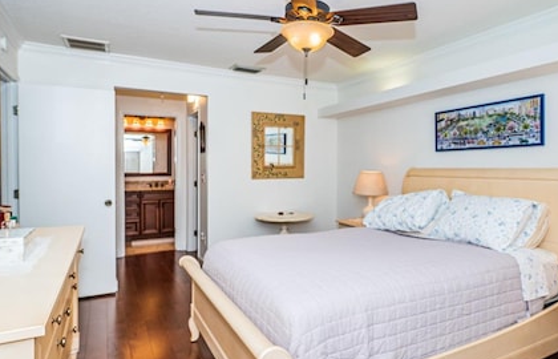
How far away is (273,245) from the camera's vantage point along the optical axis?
8.81 ft

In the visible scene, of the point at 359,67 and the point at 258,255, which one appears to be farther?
the point at 359,67

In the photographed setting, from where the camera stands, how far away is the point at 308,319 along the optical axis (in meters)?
1.58

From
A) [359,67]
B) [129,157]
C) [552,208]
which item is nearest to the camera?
[552,208]

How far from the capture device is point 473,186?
324 cm

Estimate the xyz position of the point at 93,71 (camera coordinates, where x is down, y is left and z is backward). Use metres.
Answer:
(-1.08, 1.85, -4.35)

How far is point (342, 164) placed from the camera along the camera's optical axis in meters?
5.42

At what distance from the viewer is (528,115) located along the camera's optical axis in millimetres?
2930

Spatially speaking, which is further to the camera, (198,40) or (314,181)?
(314,181)

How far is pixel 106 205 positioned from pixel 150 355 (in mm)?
1894

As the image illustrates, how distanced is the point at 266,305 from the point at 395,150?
3.08 metres

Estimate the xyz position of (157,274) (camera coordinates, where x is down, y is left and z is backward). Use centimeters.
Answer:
(118, 147, -495)

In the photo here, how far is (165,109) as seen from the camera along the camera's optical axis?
6.61m

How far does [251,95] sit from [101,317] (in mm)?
2967

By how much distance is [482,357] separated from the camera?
1959 millimetres

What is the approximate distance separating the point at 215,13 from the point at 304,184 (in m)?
3.28

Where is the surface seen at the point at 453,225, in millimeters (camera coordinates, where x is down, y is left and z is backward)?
(342, -1302, -2806)

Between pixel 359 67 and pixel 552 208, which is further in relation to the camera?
pixel 359 67

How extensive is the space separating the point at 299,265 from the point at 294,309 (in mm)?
546

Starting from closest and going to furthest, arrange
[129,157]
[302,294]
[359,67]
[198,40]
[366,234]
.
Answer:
[302,294] → [366,234] → [198,40] → [359,67] → [129,157]

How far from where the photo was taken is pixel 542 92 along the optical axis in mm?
2852

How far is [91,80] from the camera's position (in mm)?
4335

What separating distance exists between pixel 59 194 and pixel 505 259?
3879mm
